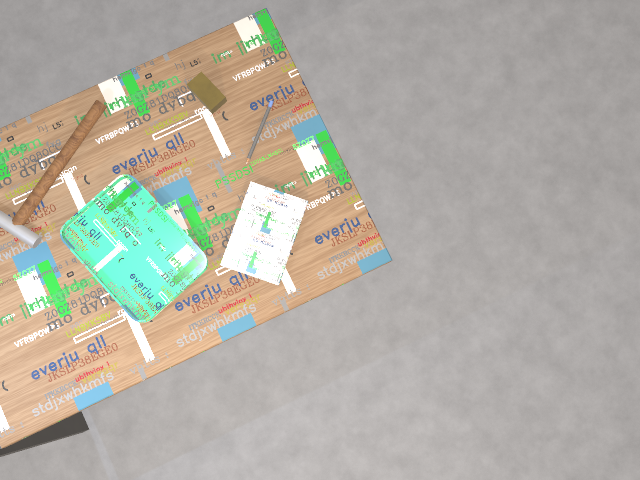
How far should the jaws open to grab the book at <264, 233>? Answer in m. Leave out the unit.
0.12

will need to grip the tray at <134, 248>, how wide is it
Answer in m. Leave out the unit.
0.26

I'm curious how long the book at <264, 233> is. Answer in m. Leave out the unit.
0.17

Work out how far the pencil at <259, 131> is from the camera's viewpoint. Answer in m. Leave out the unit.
1.70

